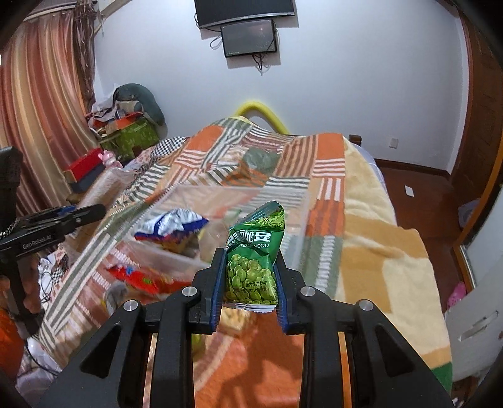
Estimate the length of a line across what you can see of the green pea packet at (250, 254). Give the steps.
Real span ≈ 2.6 cm
Opposite edges: (227, 253), (275, 257)
Span in pixels = √((275 - 227)² + (257 - 253)²) = 48 px
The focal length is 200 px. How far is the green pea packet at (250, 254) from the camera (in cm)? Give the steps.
Depth = focal length × real span / span in pixels = 200 × 2.6 / 48 = 10.8 cm
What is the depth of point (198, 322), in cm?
6.1
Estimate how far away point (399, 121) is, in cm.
114.6
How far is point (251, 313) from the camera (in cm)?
18.9
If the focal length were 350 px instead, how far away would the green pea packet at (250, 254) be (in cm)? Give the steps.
Depth = focal length × real span / span in pixels = 350 × 2.6 / 48 = 19.0 cm
